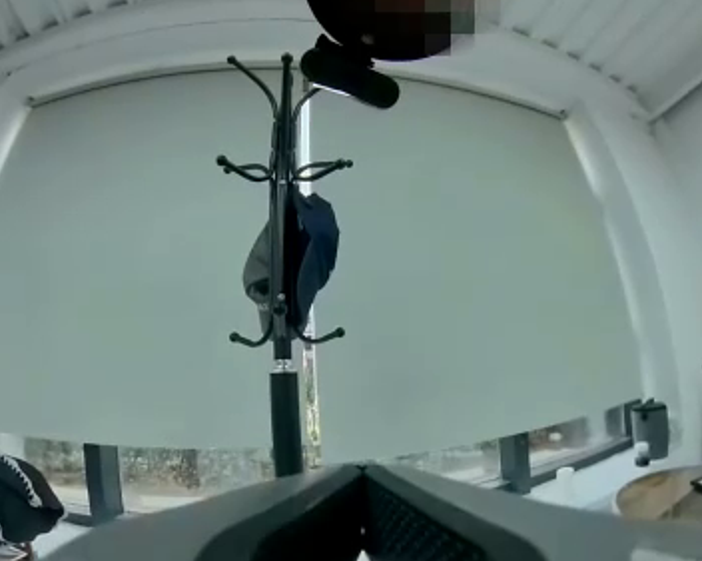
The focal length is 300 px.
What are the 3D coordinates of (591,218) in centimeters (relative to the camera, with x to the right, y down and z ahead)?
(139.2, -39.1, 147.2)

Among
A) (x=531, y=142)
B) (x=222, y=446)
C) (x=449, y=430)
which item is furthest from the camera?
(x=531, y=142)

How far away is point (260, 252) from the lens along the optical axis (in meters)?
0.622

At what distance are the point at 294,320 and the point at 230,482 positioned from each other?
914 mm

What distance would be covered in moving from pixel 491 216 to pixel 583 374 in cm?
85.7

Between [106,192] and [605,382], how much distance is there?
2.469 meters

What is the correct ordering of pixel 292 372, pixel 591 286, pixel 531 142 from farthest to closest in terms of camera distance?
pixel 531 142, pixel 591 286, pixel 292 372

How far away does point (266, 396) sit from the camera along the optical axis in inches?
36.91

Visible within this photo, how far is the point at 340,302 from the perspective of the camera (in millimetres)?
1080

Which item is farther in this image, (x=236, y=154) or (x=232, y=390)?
(x=236, y=154)

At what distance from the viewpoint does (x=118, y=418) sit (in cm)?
82.8

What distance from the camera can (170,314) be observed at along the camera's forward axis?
3.200 feet

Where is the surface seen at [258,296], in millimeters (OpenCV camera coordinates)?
(-183, 30, 578)

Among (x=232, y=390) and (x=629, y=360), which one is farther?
(x=629, y=360)

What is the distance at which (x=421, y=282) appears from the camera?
3.781 ft

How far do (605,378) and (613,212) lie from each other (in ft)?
3.245

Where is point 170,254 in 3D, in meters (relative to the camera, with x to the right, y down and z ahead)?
(-0.684, -0.109, 1.046)

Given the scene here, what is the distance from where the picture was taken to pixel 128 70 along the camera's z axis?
4.213 feet

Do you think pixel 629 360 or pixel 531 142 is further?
pixel 531 142

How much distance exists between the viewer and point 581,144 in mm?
1644

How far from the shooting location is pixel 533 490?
0.981 metres

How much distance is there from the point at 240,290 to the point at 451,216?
92.8 cm

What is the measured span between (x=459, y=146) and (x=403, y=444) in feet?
4.599
